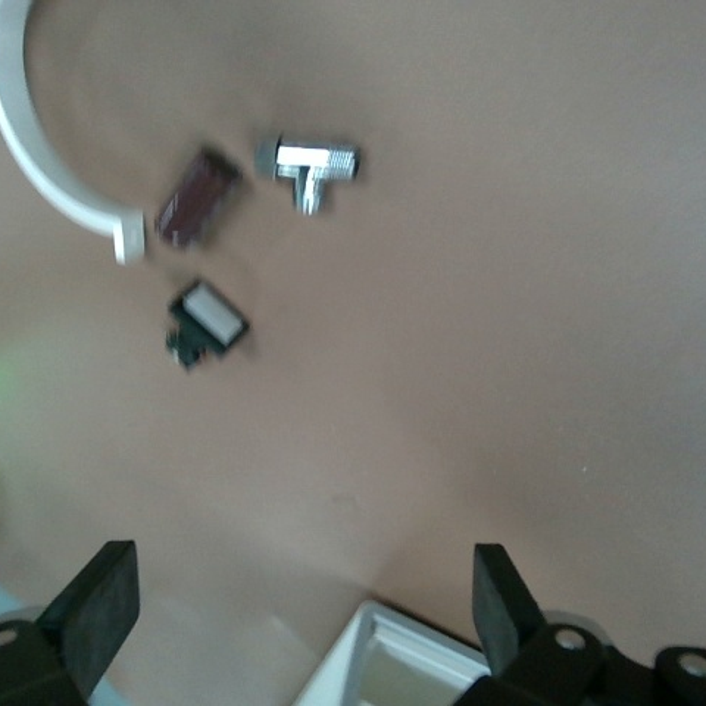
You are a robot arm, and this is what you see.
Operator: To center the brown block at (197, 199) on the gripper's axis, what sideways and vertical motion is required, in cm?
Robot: Left 7.6 cm, up 14.2 cm.
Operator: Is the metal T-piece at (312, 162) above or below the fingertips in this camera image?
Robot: Above.
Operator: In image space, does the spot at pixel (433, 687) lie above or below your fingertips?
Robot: Below.
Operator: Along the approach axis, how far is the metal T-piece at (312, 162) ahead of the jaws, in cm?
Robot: 16.6 cm.
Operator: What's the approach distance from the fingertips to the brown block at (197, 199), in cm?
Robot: 19.1 cm.
